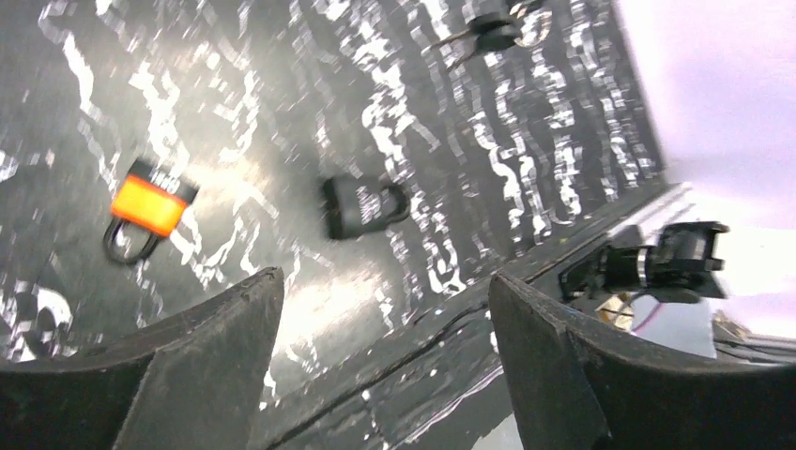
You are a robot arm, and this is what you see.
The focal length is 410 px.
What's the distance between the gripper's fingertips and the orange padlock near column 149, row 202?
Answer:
21.7 centimetres
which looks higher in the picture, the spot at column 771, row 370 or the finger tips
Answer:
the finger tips
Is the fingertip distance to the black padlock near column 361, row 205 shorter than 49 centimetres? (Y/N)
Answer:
Y
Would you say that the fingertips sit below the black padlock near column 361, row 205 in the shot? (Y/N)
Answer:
Y
